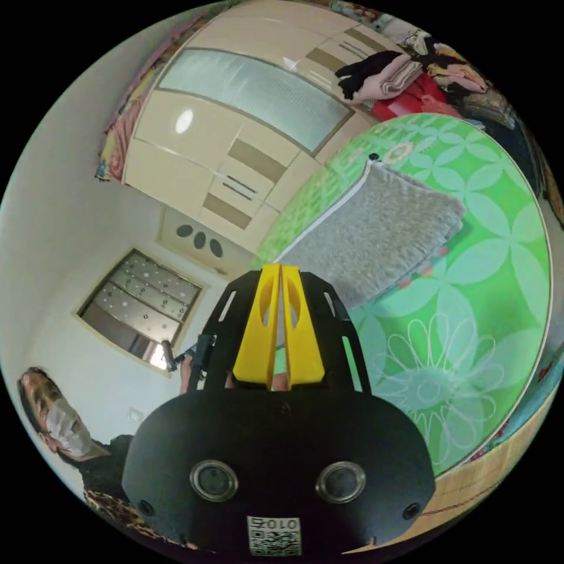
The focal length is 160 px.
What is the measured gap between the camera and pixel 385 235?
180 mm

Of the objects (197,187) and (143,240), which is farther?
(143,240)

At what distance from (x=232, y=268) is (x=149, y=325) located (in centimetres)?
147.4

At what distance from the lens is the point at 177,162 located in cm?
88.8

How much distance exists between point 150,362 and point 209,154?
7.687 feet

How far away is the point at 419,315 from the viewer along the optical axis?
0.118 m

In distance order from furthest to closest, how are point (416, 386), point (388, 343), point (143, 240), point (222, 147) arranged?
point (143, 240) → point (222, 147) → point (388, 343) → point (416, 386)

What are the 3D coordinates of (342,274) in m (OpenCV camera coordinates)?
(0.087, -0.019, 0.227)

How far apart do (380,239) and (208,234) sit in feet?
7.593

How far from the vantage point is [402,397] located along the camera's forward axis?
104 millimetres

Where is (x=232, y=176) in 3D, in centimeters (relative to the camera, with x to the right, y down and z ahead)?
(-35.5, -78.9, 98.3)

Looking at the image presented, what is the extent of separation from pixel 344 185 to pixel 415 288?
366 millimetres

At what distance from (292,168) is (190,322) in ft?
7.364

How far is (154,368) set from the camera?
1586mm

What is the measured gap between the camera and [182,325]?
2.042 m

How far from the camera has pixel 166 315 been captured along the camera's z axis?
1.976 metres

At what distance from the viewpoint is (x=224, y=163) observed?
0.918 m

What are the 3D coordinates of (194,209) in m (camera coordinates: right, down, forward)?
(-0.733, -0.655, 1.174)

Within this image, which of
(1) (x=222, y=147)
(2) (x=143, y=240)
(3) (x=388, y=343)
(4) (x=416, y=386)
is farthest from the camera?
(2) (x=143, y=240)

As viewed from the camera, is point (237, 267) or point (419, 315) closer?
point (419, 315)

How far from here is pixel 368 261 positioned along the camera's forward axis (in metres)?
0.194

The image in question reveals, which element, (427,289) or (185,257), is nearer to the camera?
(427,289)

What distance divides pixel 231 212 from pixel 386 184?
1.211 meters
